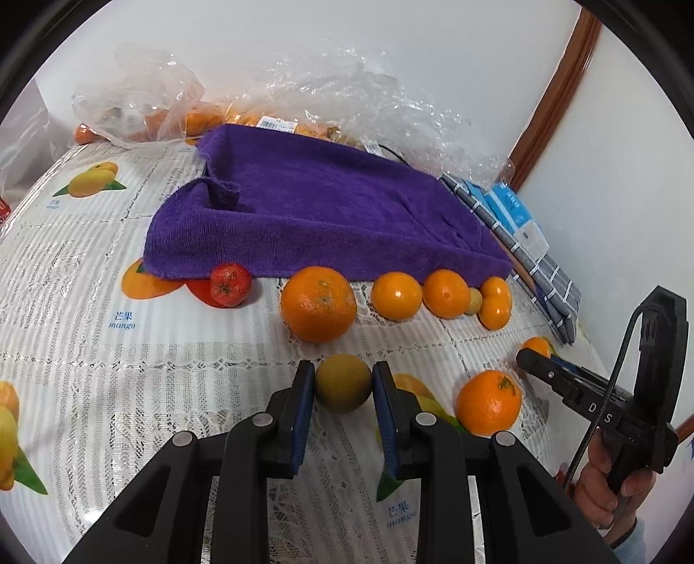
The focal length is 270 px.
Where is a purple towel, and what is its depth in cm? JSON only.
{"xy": [278, 204], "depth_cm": 21.6}
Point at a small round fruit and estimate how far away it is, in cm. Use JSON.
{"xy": [343, 384], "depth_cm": 10.5}
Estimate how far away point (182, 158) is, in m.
0.227
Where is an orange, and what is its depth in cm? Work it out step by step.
Pixel: (316, 302)
Endpoints: (296, 273), (340, 335)
Apparent size = √((340 - 296)² + (335 - 273)²) = 76 px
Physical size ≈ 4.0 cm
Depth = focal length · physical size / apparent size = 270 · 4.0 / 76 = 14.2 cm
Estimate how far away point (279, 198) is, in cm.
22.5
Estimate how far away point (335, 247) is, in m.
0.167
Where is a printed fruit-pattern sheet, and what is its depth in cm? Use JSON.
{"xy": [116, 337], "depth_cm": 9.9}
